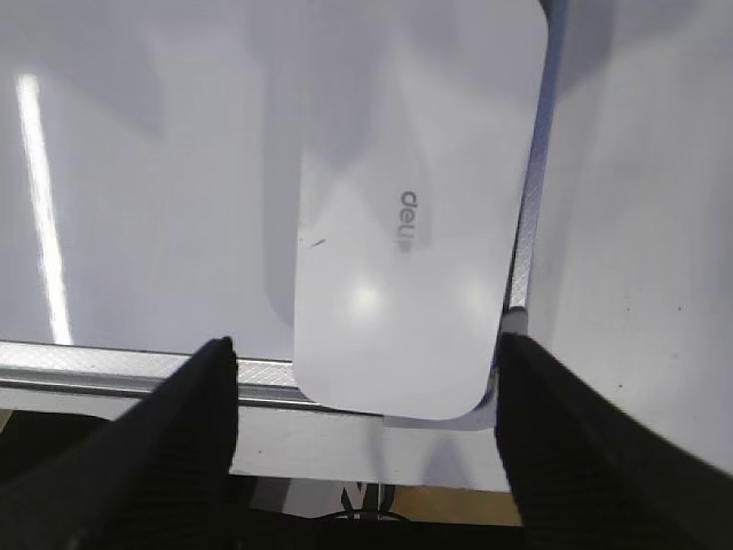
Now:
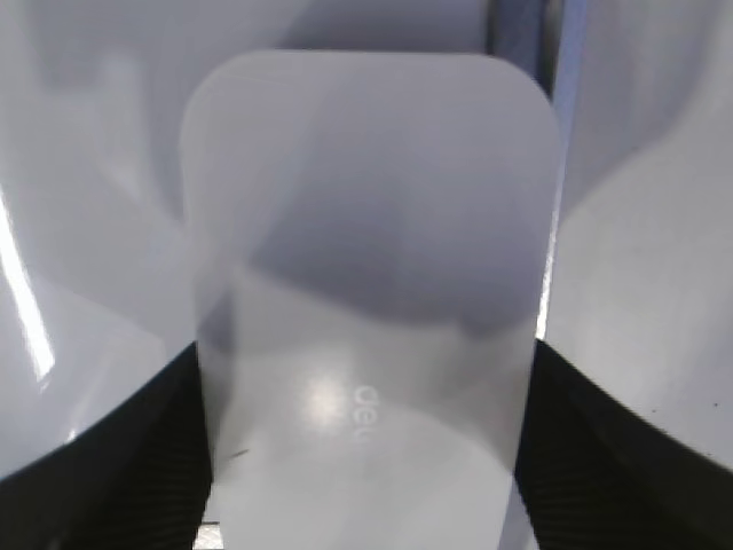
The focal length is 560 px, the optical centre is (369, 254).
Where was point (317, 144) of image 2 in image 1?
[396, 21]
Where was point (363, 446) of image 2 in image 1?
[402, 243]
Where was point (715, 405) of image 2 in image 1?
[678, 311]
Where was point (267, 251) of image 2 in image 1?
[356, 89]
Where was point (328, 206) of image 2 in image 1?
[398, 62]
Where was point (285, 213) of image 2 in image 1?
[371, 64]
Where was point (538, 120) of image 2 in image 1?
[535, 16]
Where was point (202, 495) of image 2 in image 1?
on the gripper
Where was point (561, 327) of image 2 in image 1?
[555, 227]
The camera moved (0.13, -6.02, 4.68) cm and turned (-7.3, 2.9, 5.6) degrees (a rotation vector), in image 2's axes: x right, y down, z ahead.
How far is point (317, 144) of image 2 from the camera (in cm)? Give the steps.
Same point in image 1: (396, 21)
Lens distortion: small
With the camera's turn undone = (396, 21) rotated by (7.3, -2.9, -5.6) degrees = (340, -68)
Shift in y = -68 - 144 = -212 px
Pixels from centre = -68 - 254 = -322 px
Depth = (focal length × move down - pixels from centre × move ahead) / shift = (560 × (-6.02) - (-322) × 4.68) / (-212) = (-3371.2 - (-1506.96)) / (-212) = -1864.24 / (-212) = 8.8 cm
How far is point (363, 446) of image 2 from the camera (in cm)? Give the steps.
Same point in image 1: (402, 243)
Lens distortion: small
With the camera's turn undone = (402, 243) rotated by (7.3, -2.9, -5.6) degrees = (369, 169)
Shift in y = 169 - 446 = -277 px
Pixels from centre = 169 - 254 = -85 px
Depth = (focal length × move down - pixels from centre × move ahead) / shift = (560 × (-6.02) - (-85) × 4.68) / (-277) = (-3371.2 - (-397.8)) / (-277) = -2973.4 / (-277) = 10.7 cm
